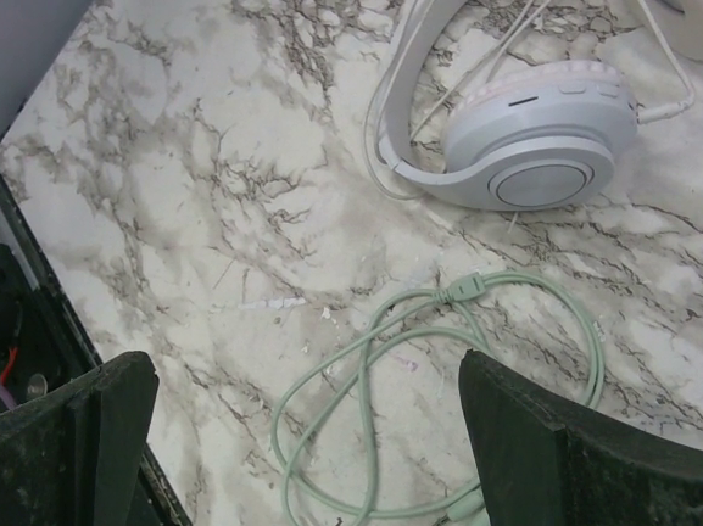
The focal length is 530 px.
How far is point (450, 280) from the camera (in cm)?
31.6
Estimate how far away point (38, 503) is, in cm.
8.9
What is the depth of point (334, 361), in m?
0.32
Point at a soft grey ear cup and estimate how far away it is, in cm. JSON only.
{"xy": [547, 118], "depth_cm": 23.2}
